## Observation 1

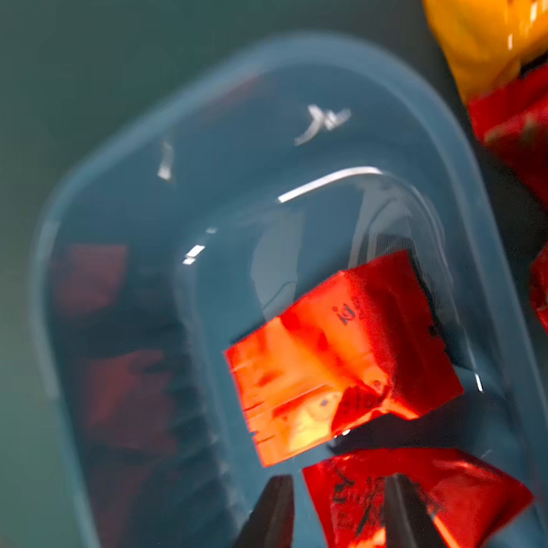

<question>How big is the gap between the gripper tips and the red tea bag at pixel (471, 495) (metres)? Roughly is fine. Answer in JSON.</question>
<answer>{"value_m": 0.05}</answer>
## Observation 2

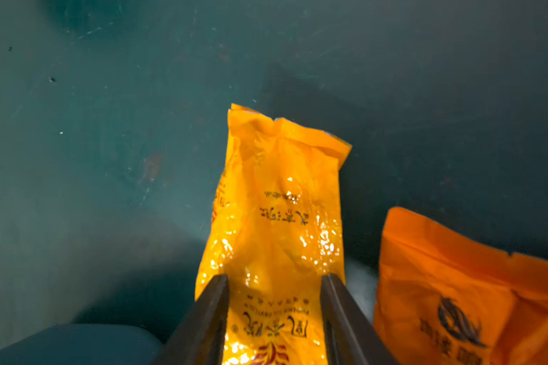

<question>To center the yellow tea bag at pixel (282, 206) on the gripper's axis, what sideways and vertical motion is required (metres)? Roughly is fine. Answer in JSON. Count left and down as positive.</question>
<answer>{"left_m": -0.01, "down_m": -0.03}</answer>
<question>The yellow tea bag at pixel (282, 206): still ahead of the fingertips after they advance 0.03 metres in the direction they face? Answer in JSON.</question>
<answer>{"value": false}</answer>
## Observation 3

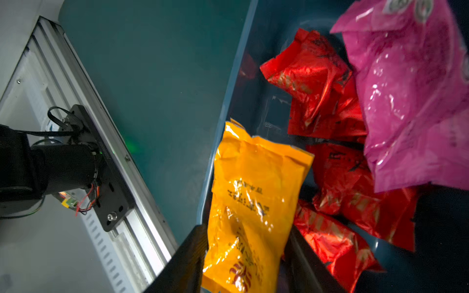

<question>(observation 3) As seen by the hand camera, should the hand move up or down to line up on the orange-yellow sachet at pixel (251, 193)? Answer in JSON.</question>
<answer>{"value": "up"}</answer>
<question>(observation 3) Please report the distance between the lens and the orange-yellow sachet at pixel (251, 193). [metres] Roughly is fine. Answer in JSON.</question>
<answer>{"value_m": 0.09}</answer>
